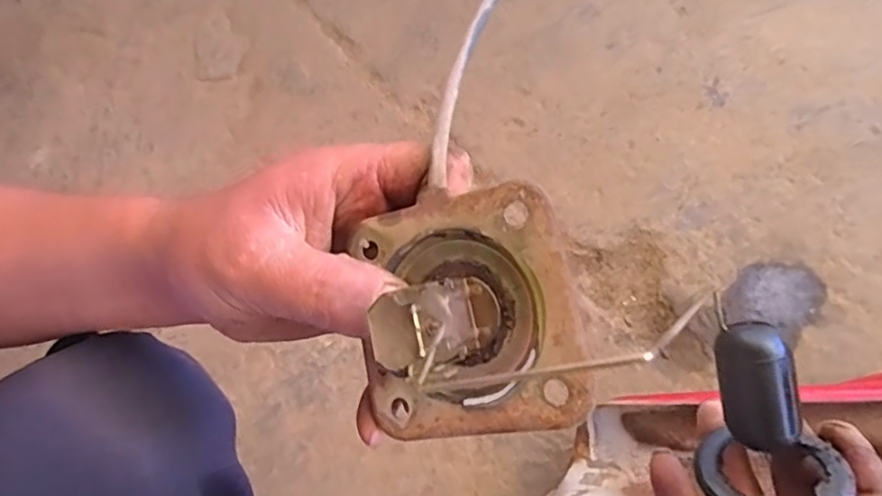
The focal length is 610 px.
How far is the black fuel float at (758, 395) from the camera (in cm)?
23.7
